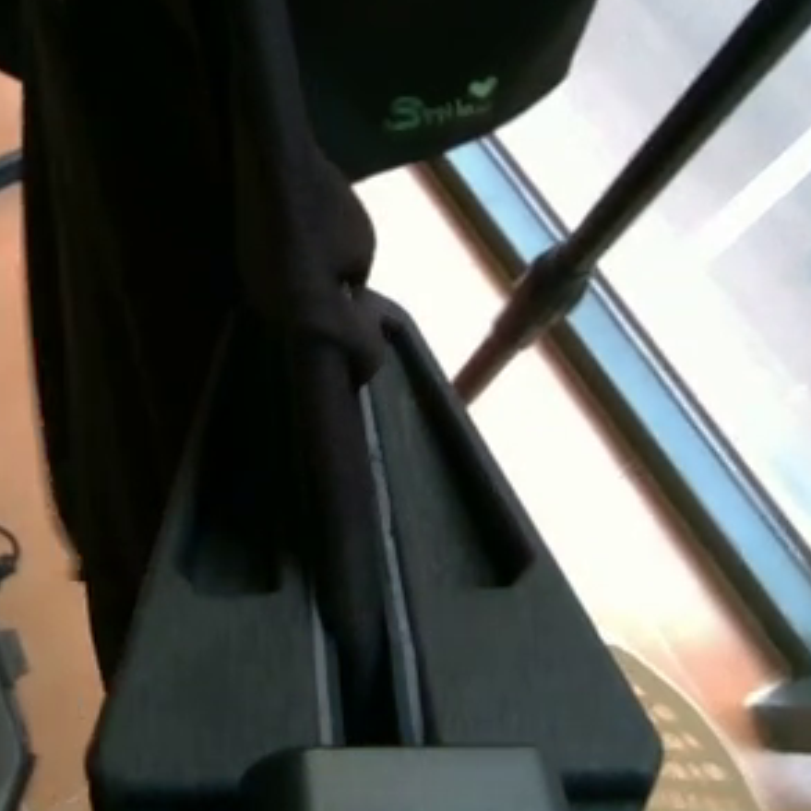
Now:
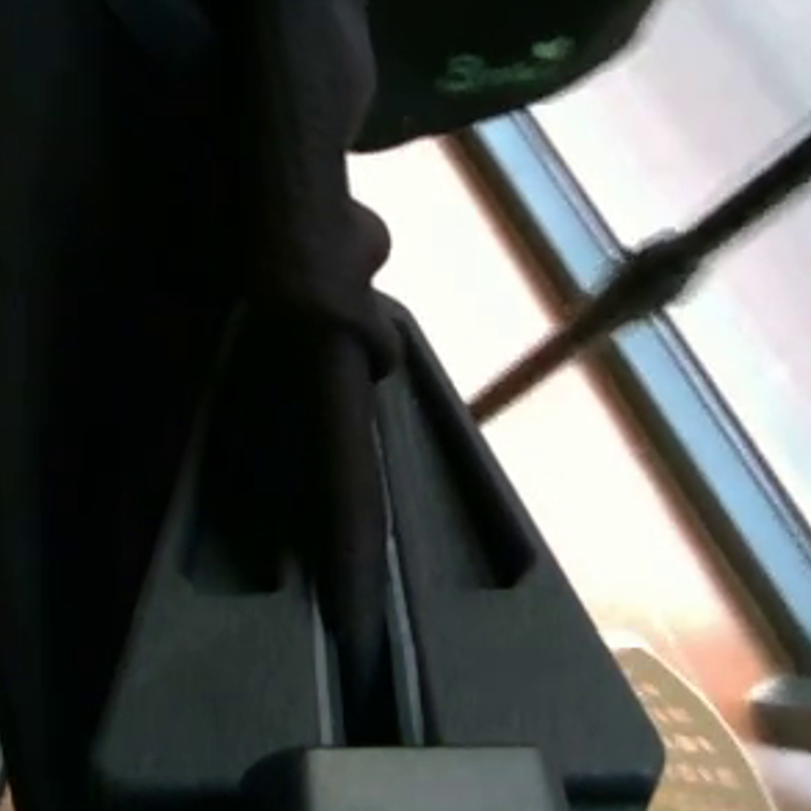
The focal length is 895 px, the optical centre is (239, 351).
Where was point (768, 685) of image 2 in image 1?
[766, 689]
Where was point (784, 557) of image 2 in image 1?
[775, 562]
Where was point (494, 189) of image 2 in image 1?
[473, 220]
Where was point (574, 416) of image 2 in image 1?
[561, 434]
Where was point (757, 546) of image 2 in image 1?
[747, 552]
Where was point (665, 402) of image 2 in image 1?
[649, 416]
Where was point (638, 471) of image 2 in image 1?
[627, 485]
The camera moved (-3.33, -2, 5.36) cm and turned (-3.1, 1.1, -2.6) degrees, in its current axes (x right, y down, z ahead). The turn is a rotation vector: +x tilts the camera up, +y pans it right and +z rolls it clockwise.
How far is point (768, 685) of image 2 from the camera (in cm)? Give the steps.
Match in image 1: (766, 689)
Lens distortion: too large to triangulate
Depth by eye: about 115.5 cm
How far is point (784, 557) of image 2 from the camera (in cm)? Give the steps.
Match in image 1: (775, 562)
Lens distortion: too large to triangulate
Depth by eye: about 117.5 cm
